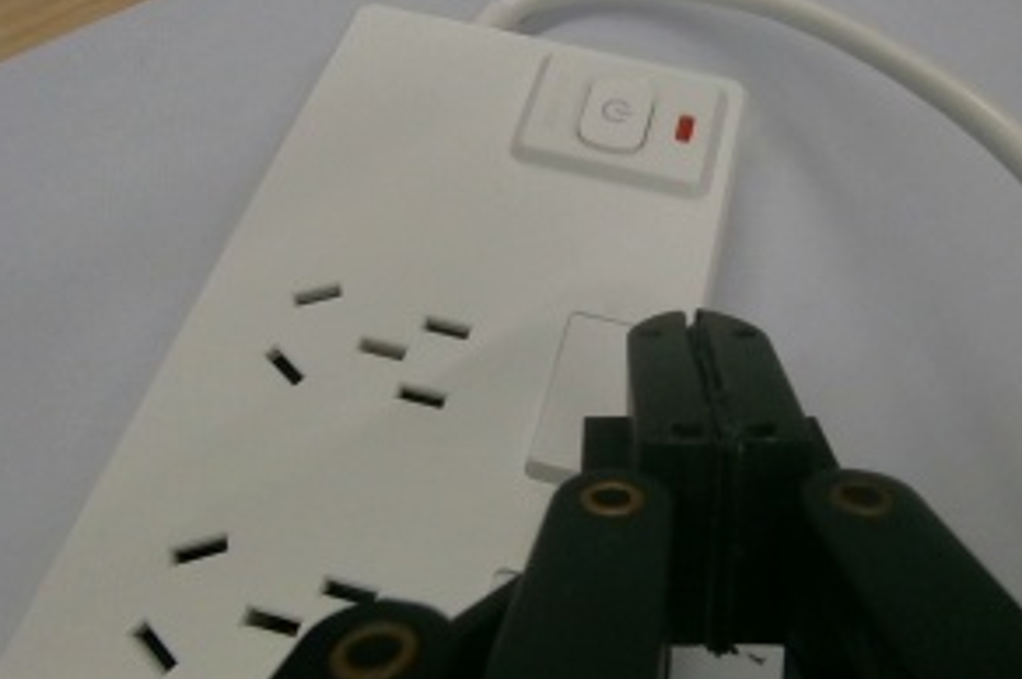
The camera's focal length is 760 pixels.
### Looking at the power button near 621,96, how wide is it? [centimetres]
1.2 cm

